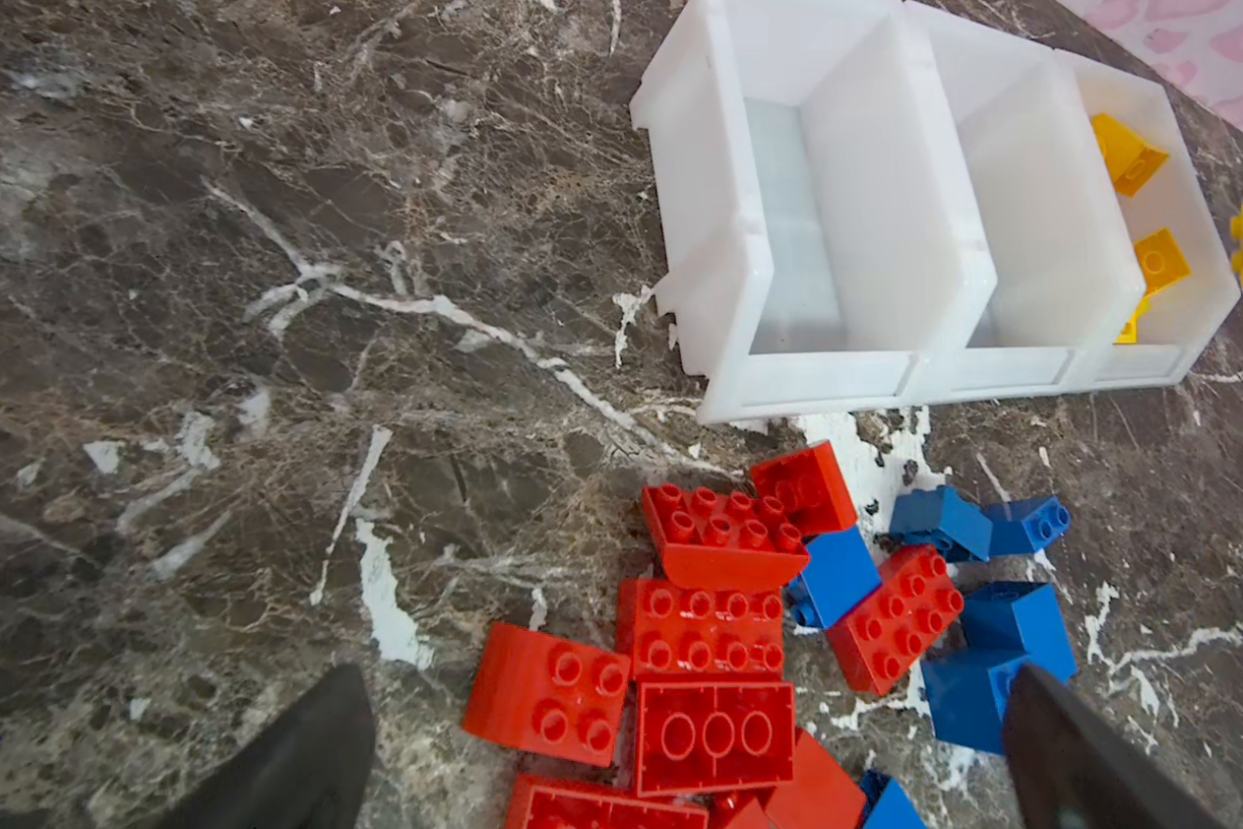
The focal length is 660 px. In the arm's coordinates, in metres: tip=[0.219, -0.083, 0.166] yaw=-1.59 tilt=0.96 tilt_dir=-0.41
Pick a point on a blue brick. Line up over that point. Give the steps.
Blue brick: at (938, 516)
Going straight down, the gripper lands at: (461, 649)
Gap right in the image ≈ 0.199 m
Gap up in the image ≈ 0.049 m
Image right, in the arm's axes = (cos(yaw), sin(yaw)) = (cos(-1.59), sin(-1.59)) = (-0.019, -1.000)
Image up, in the arm's axes = (-sin(yaw), cos(yaw)) = (1.000, -0.019)
Move = gap right × image right + gap up × image up = 0.199 × (-0.019, -1.000) + 0.049 × (1.000, -0.019) = (0.045, -0.200) m
New position = tip + move = (0.219, -0.083) + (0.045, -0.200) = (0.264, -0.283) m
Distance to move = √(0.045² + (-0.200)²) = 0.205 m
Already lined up (within 0.02 m)? 0.205 ≥ 0.02, so no
